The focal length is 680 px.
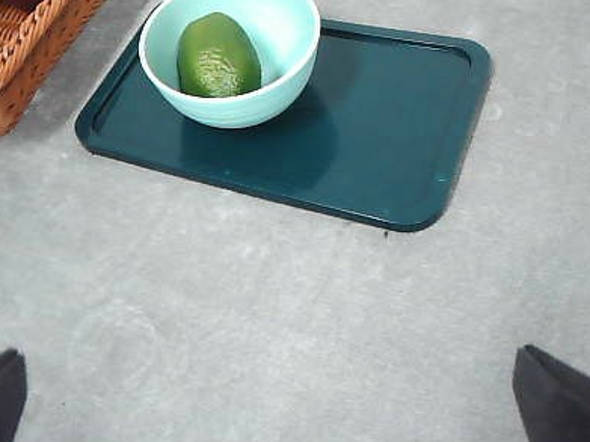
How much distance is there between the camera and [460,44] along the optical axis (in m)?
0.482

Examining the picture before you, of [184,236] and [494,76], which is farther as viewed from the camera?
[494,76]

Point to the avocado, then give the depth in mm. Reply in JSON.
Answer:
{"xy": [216, 55], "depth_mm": 448}

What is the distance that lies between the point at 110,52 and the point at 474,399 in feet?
1.234

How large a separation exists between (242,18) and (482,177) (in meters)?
0.200

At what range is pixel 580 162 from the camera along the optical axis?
0.427 meters

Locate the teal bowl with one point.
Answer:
[258, 89]

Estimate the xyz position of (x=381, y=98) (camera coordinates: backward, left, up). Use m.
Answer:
(-0.472, -0.060, 0.085)

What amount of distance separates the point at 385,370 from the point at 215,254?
12.6cm

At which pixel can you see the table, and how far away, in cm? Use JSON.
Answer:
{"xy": [230, 329], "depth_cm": 39.1}

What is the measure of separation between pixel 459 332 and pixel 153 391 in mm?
171

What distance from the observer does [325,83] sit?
1.598 ft

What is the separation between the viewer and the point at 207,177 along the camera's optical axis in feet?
1.471

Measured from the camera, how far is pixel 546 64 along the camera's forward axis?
475 mm

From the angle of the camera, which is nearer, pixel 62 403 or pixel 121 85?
pixel 62 403

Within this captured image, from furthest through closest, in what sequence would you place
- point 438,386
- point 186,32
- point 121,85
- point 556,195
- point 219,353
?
point 121,85 > point 186,32 > point 556,195 > point 219,353 > point 438,386

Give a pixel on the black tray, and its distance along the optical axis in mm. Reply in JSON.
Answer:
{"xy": [394, 135], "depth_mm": 452}

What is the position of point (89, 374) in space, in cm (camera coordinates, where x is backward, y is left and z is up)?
(-38.6, 11.7, -8.8)

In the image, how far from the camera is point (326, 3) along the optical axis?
53.8cm

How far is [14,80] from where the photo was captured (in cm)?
46.9

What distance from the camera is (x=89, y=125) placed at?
48.6 centimetres
